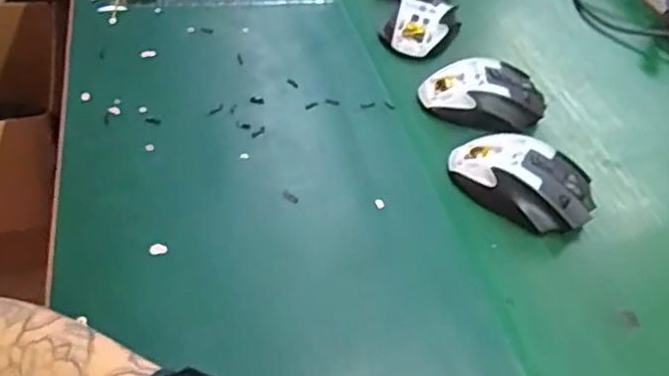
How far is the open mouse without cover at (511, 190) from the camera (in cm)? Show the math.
Opposite edges: (456, 148), (592, 217)
Real size: about 12.7 cm
Apparent size = sqrt((592 - 456)^2 + (217 - 148)^2) = 153 px
Focal length: about 660 px
Distance from the camera = focal length * real size / apparent size = 660 * 12.7 / 153 = 54.8 cm
